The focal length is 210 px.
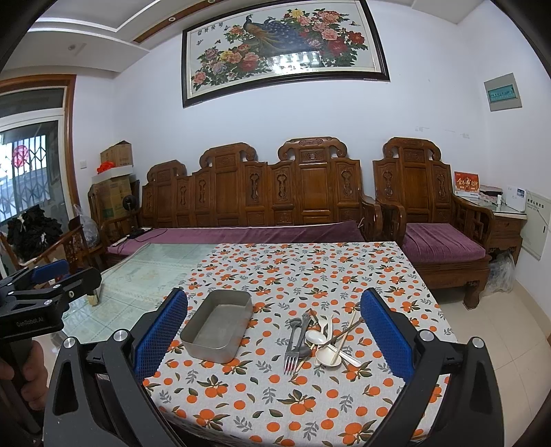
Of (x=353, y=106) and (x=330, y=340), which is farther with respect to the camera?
(x=353, y=106)

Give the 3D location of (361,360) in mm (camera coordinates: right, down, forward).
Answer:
(179, 262, 349)

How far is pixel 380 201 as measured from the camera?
1191 mm

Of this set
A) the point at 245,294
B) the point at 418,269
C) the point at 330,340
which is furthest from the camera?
the point at 418,269

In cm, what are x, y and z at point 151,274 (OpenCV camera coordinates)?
(-52.9, 18.2, 78.9)

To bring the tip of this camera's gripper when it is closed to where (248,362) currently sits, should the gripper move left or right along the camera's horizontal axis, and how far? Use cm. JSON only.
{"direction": "left", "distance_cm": 5.5}

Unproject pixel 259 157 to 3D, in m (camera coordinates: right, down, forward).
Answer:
(-0.116, -0.600, 1.632)

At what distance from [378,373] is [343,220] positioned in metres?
1.27

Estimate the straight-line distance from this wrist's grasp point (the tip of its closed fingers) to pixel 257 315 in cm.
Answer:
44.2

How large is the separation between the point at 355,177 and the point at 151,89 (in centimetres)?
224.0

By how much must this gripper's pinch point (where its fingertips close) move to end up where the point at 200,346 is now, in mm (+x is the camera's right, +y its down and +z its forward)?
(-151, 198, 240)

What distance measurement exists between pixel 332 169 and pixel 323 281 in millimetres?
1071

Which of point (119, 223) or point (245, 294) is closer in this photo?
point (245, 294)

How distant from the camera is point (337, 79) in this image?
1273 mm

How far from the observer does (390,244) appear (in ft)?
2.73

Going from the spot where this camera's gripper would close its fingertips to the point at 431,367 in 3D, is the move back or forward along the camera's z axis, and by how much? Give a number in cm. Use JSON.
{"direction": "back", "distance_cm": 8.3}

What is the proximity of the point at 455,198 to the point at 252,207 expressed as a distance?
1.62 m

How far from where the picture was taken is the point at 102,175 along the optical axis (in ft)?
5.28

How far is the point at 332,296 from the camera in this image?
22.53 inches

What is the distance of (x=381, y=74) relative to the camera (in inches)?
45.54

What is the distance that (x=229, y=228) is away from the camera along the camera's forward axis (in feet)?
5.43

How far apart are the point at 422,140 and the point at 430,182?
1.116ft

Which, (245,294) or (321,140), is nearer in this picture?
(245,294)

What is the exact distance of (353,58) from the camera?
1.16m

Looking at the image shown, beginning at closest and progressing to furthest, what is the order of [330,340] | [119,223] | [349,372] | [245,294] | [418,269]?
[349,372], [330,340], [245,294], [418,269], [119,223]

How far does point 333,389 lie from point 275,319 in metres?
0.25

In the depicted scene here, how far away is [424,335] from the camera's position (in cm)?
6.3
